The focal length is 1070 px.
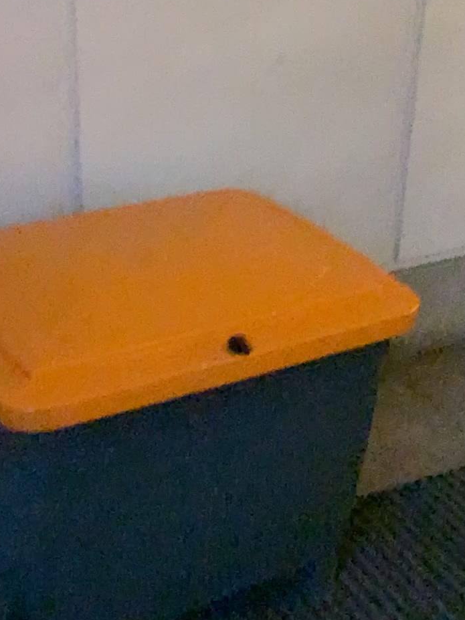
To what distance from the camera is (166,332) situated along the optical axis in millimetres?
1721

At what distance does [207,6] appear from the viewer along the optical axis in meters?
2.30

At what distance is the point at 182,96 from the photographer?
2.37 metres

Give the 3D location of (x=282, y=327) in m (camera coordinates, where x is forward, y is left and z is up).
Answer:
(1.77, -0.08, -0.03)

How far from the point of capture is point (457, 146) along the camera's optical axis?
2.84m

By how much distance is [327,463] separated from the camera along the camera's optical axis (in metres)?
1.98

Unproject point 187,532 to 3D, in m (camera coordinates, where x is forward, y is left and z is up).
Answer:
(1.87, 0.08, -0.38)

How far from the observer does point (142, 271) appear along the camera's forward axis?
1864 millimetres

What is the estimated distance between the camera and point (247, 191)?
8.29 feet

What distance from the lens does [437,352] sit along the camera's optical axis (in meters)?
3.10

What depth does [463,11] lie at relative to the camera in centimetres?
265

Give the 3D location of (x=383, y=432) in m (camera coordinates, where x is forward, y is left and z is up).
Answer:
(2.72, -0.38, -0.31)
